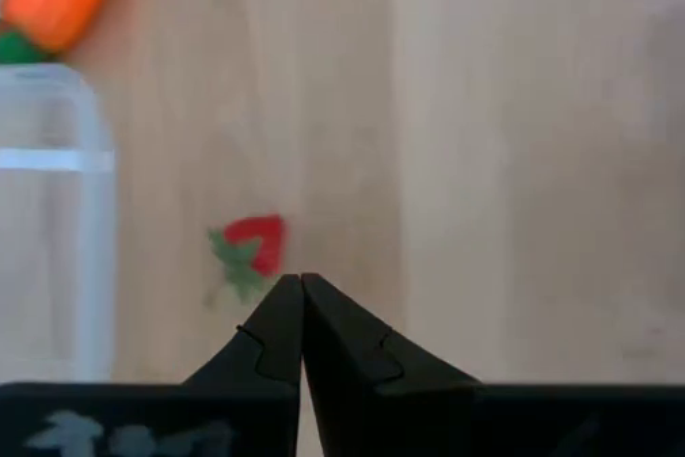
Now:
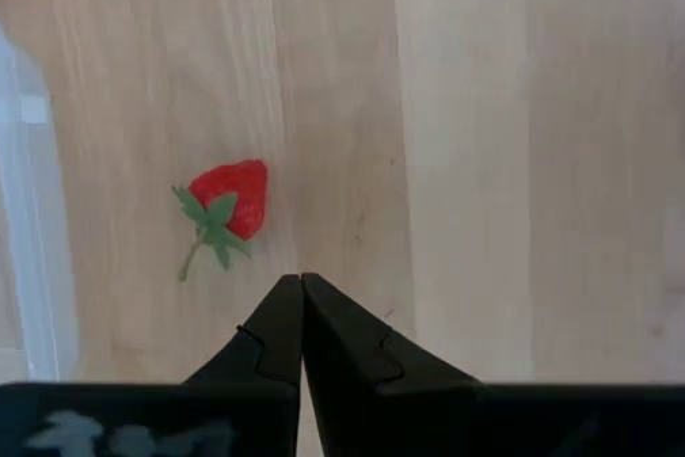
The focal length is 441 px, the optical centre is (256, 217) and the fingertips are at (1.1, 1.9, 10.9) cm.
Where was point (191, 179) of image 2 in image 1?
[225, 224]
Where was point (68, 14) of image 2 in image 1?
[140, 92]
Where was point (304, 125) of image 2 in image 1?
[319, 191]
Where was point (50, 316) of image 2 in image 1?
[92, 331]
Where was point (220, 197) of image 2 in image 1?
[248, 240]
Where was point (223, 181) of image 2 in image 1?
[251, 227]
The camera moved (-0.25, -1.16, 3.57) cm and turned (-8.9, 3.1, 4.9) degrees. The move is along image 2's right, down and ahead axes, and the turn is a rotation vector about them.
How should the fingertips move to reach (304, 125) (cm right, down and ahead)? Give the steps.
In image 1: (319, 191)
Lens distortion: small
With the camera's turn undone = (319, 191) rotated by (8.9, -3.1, -4.9) degrees = (290, 117)
Disparity in x = 290 - 304 = -14 px
Pixels from centre = 290 - 256 = 34 px
Depth = (focal length · move right - pixels from centre · move ahead) / disparity = (441 · (-0.25) - 34 · 3.57) / (-14) = (-110.25 - 121.38) / (-14) = -231.63 / (-14) = 16.5 cm
Right of the camera = (x - centre x) · depth / focal length = (304 - 256) · 16.5 / 441 = 1.8 cm
Down from the camera = (y - centre y) · depth / focal length = (125 - 217) · 16.5 / 441 = -3.4 cm
Offset = (right, down, depth) - fingertips = (1.8, -3.4, 16.5) - (1.1, 1.9, 10.9) = (0.7, -5.3, 5.6) cm
Would closing now pinch that exact spot? no
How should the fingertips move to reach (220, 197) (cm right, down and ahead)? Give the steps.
In image 1: (248, 240)
Lens distortion: small
With the camera's turn undone = (248, 240) rotated by (8.9, -3.1, -4.9) degrees = (223, 173)
Disparity in y = 173 - 197 = -24 px
Pixels from centre = 173 - 217 = -44 px
Depth = (focal length · move down - pixels from centre · move ahead) / disparity = (441 · (-1.16) - (-44) · 3.57) / (-24) = (-511.56 - (-157.08)) / (-24) = -354.48 / (-24) = 14.8 cm
Right of the camera = (x - centre x) · depth / focal length = (220 - 256) · 14.8 / 441 = -1.2 cm
Down from the camera = (y - centre y) · depth / focal length = (197 - 217) · 14.8 / 441 = -0.7 cm
Offset = (right, down, depth) - fingertips = (-1.2, -0.7, 14.8) - (1.1, 1.9, 10.9) = (-2.3, -2.6, 3.9) cm
Would closing now pinch that exact spot? no
